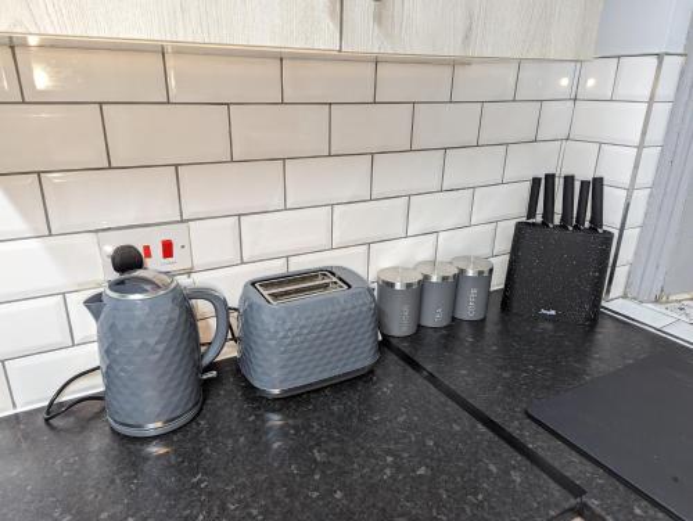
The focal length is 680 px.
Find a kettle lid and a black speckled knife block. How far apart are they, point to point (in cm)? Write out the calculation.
Kettle lid: at (140, 284), depth ≈ 94.5 cm
Black speckled knife block: at (556, 273), depth ≈ 133.5 cm
Offset across the image ≈ 70.1 cm
Depth offset = 133.5 - 94.5 = 39.0 cm
Total distance = √(offset across the image² + depth offset²) = √(70.1² + 39.0²) = 80.2 cm
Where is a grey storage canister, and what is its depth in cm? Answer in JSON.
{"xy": [398, 301], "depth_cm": 124.3}
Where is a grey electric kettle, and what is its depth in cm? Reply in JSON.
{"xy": [153, 351], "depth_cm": 94.8}
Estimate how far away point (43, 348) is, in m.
1.035
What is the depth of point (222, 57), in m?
1.033
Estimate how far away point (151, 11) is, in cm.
71.9
